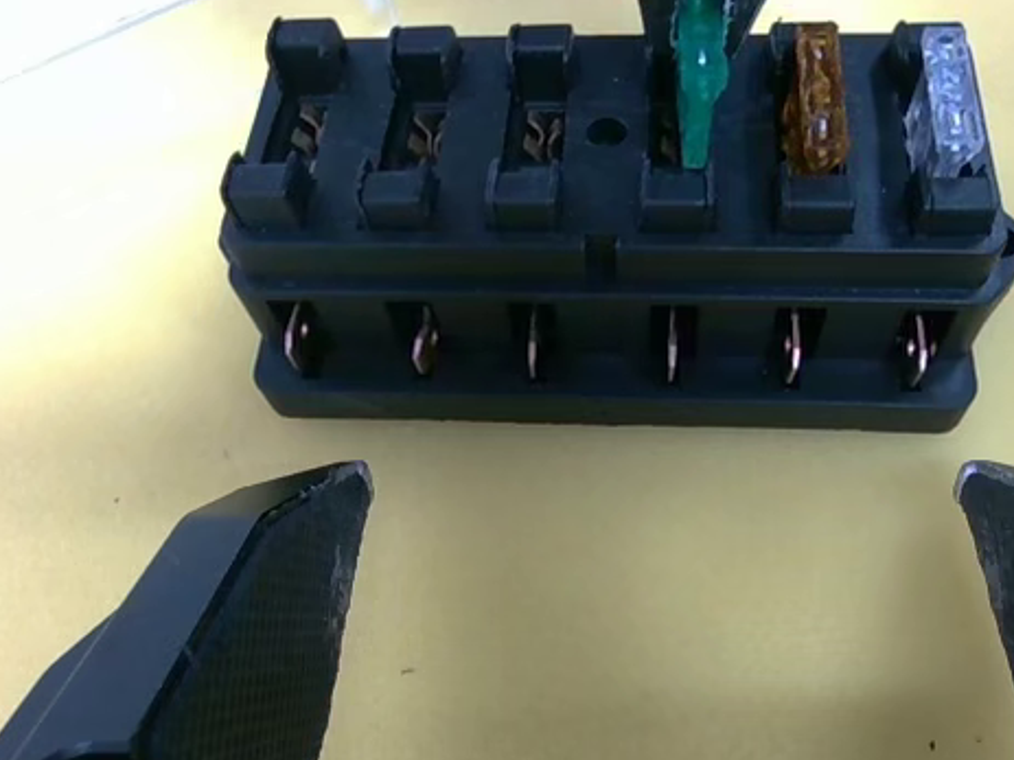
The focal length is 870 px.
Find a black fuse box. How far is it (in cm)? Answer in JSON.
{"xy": [467, 228], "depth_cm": 9.9}
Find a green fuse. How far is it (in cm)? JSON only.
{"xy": [701, 62], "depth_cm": 9.0}
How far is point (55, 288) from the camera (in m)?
0.134
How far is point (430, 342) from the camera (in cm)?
11.0
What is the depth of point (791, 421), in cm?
11.2
